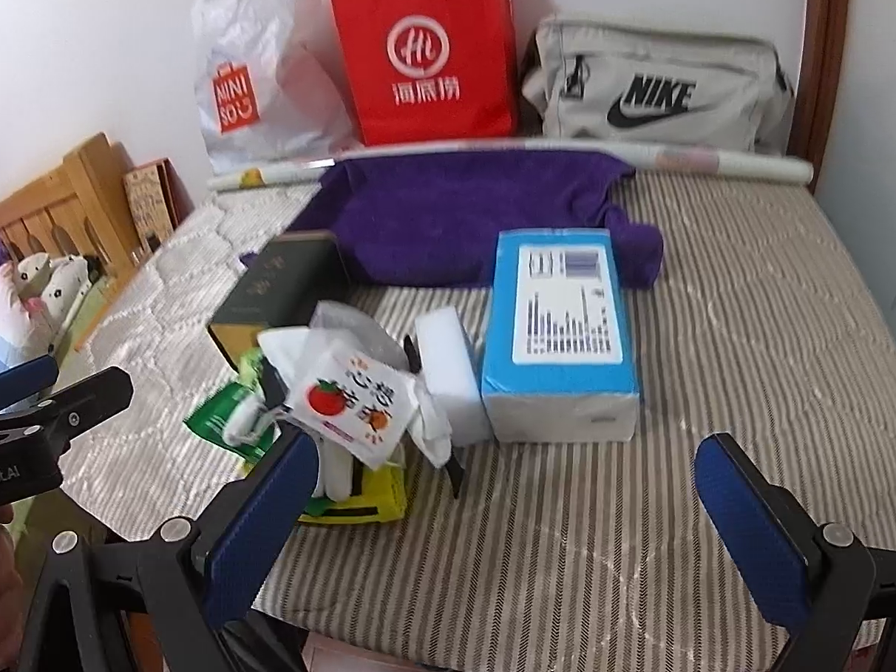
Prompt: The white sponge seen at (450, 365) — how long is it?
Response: ~3.6 inches.

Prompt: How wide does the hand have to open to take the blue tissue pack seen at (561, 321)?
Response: ~3.5 inches.

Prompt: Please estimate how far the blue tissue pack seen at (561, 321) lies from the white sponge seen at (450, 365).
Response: ~2.9 inches.

